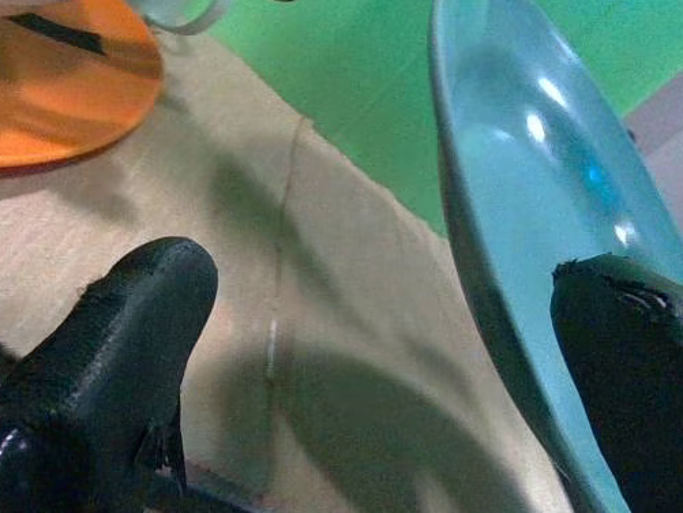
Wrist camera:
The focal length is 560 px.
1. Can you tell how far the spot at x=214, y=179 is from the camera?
The depth is 280mm.
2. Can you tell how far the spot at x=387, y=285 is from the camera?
The depth is 365mm.
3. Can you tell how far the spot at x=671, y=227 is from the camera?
The depth is 279mm.
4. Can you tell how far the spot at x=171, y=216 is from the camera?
The depth is 231mm.
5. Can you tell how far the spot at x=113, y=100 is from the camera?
The depth is 235mm.
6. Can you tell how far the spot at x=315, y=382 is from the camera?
The depth is 238mm.
